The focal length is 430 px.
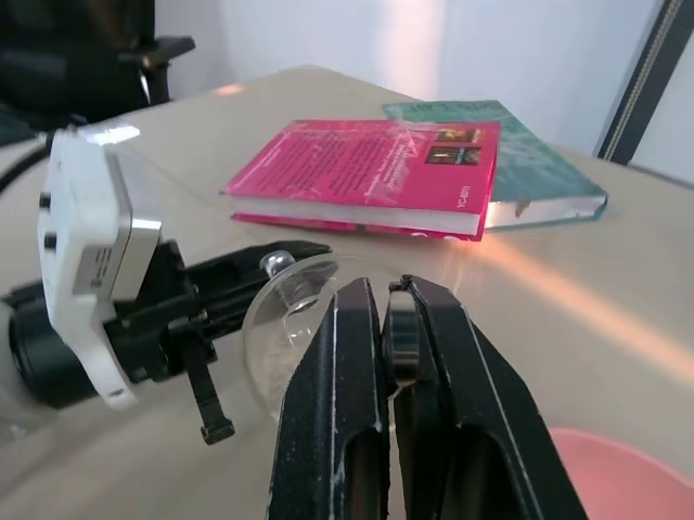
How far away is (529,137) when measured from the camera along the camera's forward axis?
497 mm

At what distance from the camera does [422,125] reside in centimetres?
44.1

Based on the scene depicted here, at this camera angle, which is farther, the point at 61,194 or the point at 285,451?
the point at 61,194

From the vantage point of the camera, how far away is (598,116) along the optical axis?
27.82 inches

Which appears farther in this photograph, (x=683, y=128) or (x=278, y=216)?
(x=683, y=128)

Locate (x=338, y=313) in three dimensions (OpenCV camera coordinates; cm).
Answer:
(-0.1, 0.9, 7.6)

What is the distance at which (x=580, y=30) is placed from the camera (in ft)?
2.221

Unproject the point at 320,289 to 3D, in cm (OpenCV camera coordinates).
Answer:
(-0.9, 1.2, 17.3)

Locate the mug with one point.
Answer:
(283, 316)

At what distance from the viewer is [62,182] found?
0.134 m

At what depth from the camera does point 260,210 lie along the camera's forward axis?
0.398 meters

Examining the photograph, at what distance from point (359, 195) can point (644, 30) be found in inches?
23.25

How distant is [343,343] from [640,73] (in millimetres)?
782

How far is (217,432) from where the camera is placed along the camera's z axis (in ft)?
0.566

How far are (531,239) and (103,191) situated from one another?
36.3cm

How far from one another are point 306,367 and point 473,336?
0.028m

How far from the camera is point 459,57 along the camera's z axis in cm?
79.7
